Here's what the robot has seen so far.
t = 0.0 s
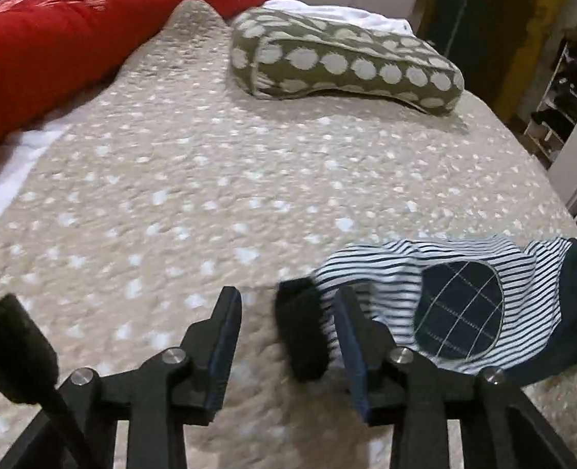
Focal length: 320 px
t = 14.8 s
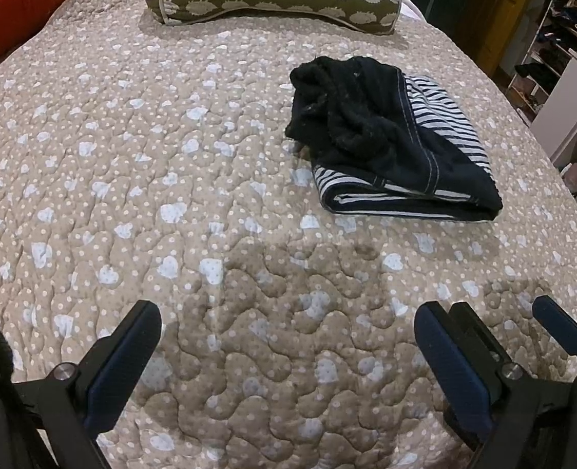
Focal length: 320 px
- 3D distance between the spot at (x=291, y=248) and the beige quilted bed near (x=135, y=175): 11.7 centimeters
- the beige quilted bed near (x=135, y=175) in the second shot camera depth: 19.6 centimeters
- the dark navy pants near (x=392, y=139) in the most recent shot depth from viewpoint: 19.6 centimeters
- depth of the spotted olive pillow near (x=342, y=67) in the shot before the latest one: 41.2 centimeters
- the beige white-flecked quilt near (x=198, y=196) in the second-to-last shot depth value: 28.0 centimeters
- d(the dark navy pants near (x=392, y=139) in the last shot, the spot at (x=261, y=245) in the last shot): 11.1 centimeters
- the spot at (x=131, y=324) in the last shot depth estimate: 9.6 centimeters
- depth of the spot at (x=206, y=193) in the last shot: 19.6 centimeters
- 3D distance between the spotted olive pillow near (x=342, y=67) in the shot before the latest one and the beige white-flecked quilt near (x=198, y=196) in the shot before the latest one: 29.5 centimeters
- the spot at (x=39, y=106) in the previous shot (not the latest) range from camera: 29.8 centimeters
